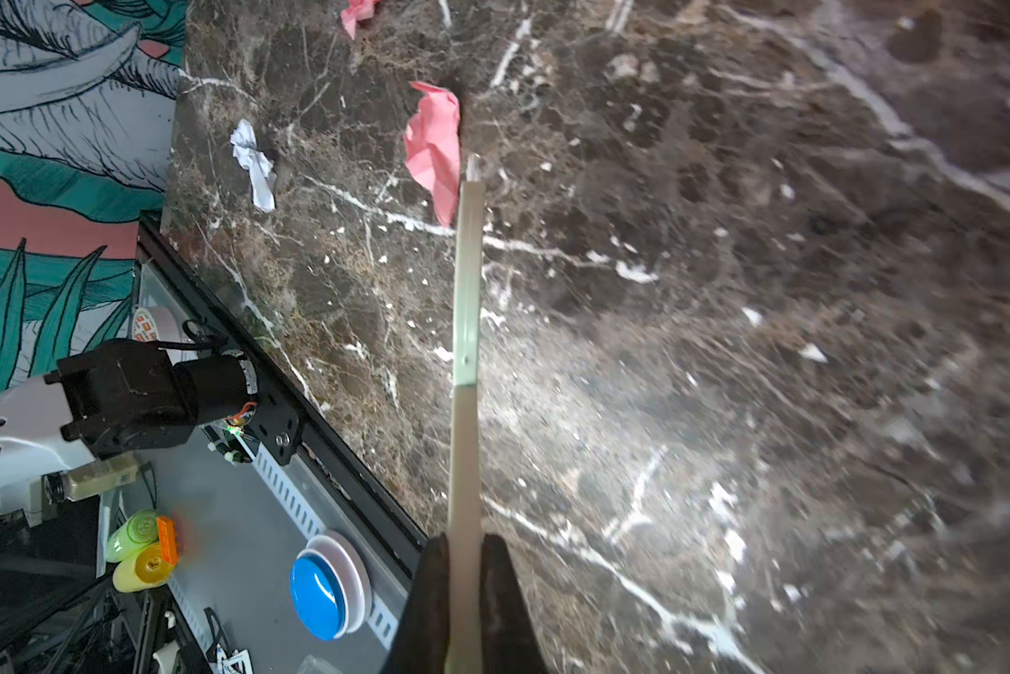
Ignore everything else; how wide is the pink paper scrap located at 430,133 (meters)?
I'd say 0.037 metres.

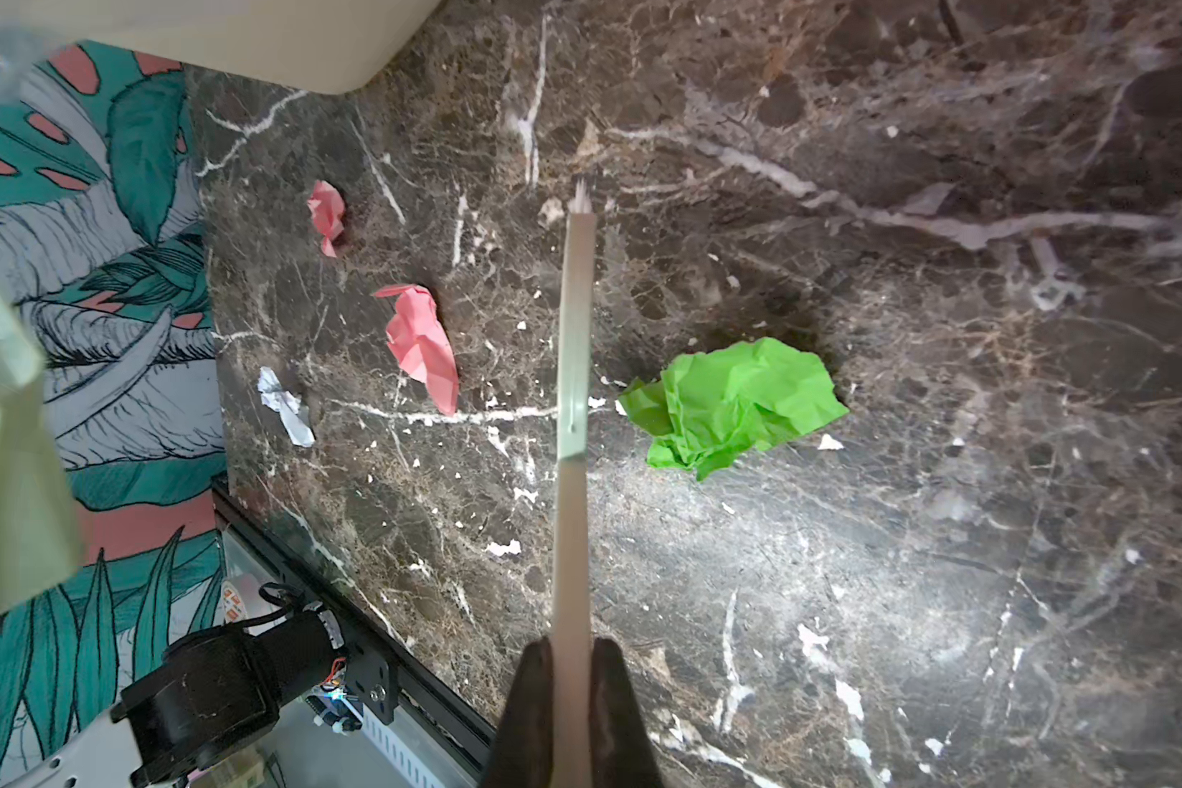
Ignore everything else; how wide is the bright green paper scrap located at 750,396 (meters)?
I'd say 0.039 metres.

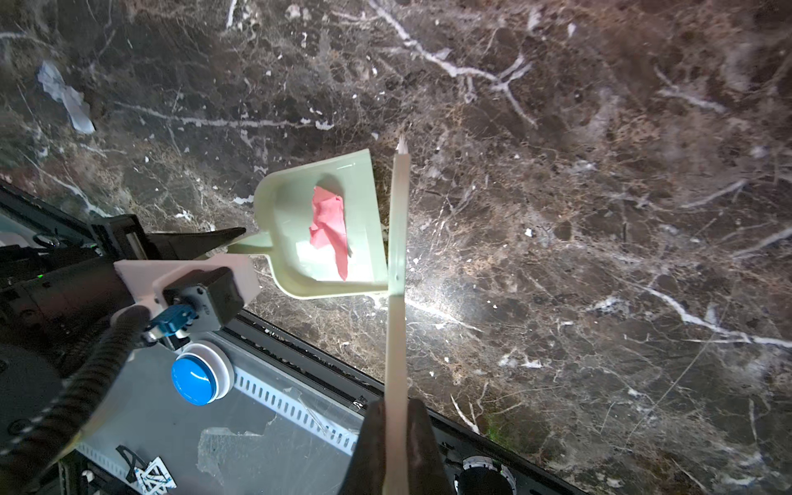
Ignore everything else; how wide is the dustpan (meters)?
I'd say 0.144 metres.

